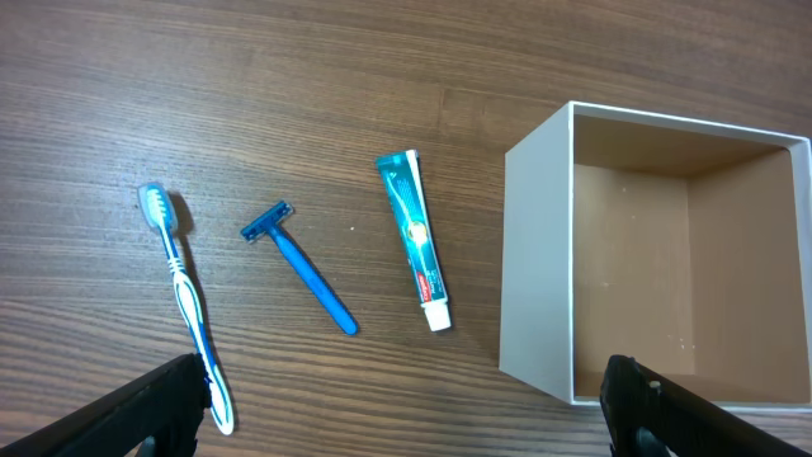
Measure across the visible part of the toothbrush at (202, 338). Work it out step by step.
True size ≈ 18.3 cm
Opposite edges: (148, 183), (233, 428)
Size in the image = √((233 − 148)² + (428 − 183)²) = 259 px
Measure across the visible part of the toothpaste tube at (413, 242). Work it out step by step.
True size ≈ 14.3 cm
Opposite edges: (395, 154), (432, 330)
Size in the image = √((432 − 395)² + (330 − 154)²) = 180 px
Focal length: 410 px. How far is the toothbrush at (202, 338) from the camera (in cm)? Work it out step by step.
Depth = focal length × true size ÷ size in the image = 410 × 18.3 ÷ 259 = 29.0 cm
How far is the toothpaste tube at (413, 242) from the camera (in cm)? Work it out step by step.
Depth = focal length × true size ÷ size in the image = 410 × 14.3 ÷ 180 = 32.6 cm
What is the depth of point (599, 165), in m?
0.368
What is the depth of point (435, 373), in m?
0.322
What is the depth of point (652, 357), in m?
0.352
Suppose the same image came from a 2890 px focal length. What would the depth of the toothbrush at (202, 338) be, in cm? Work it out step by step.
Depth = focal length × true size ÷ size in the image = 2890 × 18.3 ÷ 259 = 204.2 cm
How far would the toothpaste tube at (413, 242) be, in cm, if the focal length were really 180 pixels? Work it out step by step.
Depth = focal length × true size ÷ size in the image = 180 × 14.3 ÷ 180 = 14.3 cm
